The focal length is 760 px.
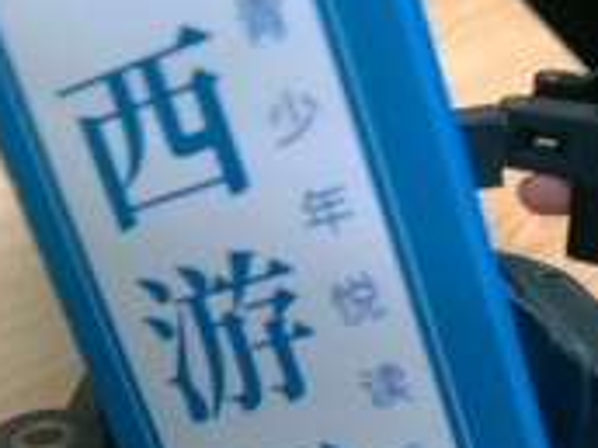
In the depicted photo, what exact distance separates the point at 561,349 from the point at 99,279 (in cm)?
5.2

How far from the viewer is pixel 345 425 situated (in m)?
0.063

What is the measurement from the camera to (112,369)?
0.212 ft

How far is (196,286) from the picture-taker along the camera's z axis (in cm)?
6.2

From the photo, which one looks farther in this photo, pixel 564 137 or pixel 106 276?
pixel 564 137

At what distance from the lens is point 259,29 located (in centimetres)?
5.6

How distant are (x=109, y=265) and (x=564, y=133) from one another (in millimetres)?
179

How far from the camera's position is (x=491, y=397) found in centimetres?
6.1

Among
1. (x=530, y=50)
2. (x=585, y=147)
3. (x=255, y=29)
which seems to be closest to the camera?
(x=255, y=29)

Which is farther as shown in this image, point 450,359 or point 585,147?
point 585,147

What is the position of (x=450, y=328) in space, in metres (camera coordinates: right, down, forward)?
(0.012, 0.008, 0.060)

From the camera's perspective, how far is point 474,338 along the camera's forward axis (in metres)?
0.060

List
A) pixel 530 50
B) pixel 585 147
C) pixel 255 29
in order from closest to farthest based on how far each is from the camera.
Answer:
pixel 255 29, pixel 585 147, pixel 530 50

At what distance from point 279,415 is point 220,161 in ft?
0.073

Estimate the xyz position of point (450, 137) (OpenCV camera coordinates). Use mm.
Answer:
(11, -6, 57)

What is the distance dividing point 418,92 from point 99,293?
0.031 meters

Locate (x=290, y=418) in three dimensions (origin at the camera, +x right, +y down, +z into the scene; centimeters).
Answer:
(-0.1, 1.7, 6.4)

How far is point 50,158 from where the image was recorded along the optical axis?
0.060 meters

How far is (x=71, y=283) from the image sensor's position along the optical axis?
2.48 inches

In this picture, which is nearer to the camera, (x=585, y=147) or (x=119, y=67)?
(x=119, y=67)

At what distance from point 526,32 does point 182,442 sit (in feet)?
1.548

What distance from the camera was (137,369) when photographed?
0.064 meters

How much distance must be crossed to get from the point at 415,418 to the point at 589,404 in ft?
0.086
